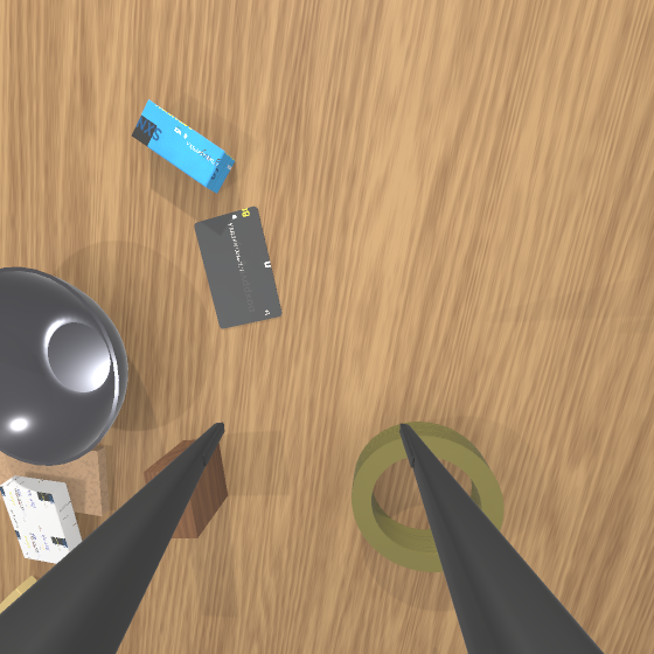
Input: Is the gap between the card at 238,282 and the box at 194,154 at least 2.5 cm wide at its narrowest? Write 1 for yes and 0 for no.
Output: 0
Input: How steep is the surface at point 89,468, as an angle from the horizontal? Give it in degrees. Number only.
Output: 0
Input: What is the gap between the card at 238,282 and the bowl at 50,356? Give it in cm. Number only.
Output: 7.2
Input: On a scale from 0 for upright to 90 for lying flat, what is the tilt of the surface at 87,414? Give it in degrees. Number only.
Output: 52
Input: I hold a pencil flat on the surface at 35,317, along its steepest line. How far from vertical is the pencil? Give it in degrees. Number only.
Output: 54
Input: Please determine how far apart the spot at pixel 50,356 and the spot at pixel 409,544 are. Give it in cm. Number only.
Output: 34.0
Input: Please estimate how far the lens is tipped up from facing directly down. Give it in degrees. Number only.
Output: 12
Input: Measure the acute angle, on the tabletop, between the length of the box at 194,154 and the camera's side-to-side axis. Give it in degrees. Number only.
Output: 34
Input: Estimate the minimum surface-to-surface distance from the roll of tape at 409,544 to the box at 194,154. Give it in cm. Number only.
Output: 22.4
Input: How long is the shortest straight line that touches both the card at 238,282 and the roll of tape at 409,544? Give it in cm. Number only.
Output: 12.0
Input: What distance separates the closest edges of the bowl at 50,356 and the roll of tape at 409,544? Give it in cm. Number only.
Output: 18.1
